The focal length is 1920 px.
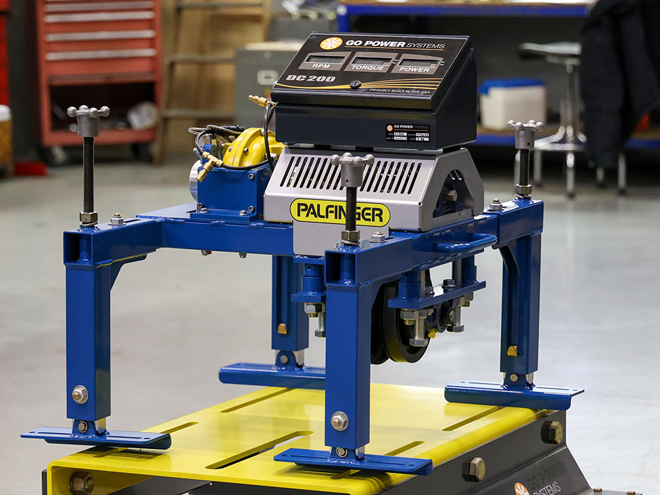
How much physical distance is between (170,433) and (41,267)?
4.18 meters

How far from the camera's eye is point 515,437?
3.88 metres

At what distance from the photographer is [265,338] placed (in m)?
6.11

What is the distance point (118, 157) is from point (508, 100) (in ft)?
10.7

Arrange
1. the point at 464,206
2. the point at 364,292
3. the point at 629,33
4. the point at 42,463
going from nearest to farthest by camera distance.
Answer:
the point at 364,292 → the point at 464,206 → the point at 42,463 → the point at 629,33

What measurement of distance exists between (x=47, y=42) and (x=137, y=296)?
18.2ft

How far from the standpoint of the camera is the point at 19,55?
13186mm

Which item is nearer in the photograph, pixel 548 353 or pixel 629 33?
pixel 548 353

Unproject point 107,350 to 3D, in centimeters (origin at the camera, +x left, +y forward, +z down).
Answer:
(39, 336, 18)

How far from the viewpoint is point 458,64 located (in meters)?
3.41

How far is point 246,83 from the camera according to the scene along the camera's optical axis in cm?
1205

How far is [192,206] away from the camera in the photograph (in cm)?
372

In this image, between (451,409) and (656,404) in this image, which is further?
(656,404)

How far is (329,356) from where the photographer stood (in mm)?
3039

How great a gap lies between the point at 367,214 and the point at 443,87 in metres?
0.26

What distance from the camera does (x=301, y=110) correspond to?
11.2 ft

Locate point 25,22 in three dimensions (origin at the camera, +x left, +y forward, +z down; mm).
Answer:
(2100, 13224, -1550)

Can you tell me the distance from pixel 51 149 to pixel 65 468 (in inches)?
371

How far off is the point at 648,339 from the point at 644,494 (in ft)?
6.48

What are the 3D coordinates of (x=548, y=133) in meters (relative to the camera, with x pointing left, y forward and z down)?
(-1.30, 11.39, -0.68)

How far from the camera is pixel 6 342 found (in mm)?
6016

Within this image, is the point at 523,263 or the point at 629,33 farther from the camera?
the point at 629,33

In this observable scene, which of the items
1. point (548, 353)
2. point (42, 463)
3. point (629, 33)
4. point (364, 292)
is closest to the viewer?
point (364, 292)
